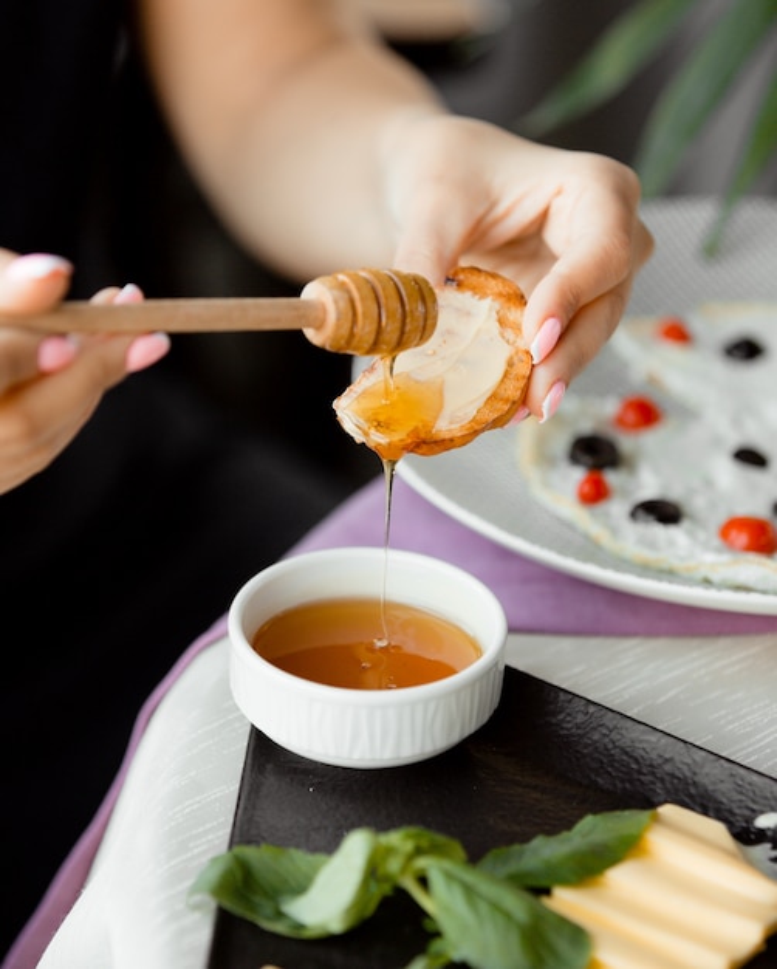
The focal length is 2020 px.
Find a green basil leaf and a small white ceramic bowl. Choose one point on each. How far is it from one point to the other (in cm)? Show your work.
Green basil leaf: pixel (568, 850), depth ~ 55.6 cm
Small white ceramic bowl: pixel (366, 709), depth ~ 59.3 cm
Gap across the image ~ 6.6 cm
Depth gap = 59.3 - 55.6 = 3.7 cm
Straight-line distance = sqrt(gap across the image**2 + depth gap**2) = sqrt(6.6**2 + 3.7**2) = 7.6 cm
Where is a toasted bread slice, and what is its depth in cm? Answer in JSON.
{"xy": [446, 373], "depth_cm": 69.2}
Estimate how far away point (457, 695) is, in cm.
60.3
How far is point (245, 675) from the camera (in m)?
0.615
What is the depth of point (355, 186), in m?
0.923
